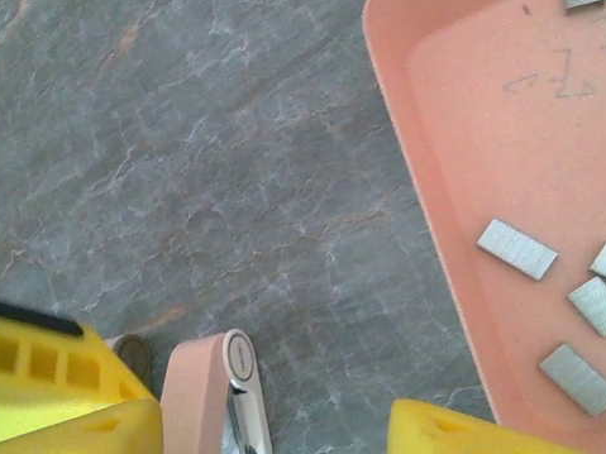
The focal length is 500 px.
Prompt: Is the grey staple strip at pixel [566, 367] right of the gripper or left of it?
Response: Right

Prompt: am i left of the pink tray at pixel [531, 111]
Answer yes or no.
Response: Yes

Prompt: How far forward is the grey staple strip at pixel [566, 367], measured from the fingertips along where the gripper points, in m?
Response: Around 0.064 metres

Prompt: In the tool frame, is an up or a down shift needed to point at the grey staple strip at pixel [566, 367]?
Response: Down

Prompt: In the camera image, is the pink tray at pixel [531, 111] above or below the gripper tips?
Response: Above

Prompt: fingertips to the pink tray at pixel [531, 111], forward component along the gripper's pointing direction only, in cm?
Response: Around 12.4 centimetres

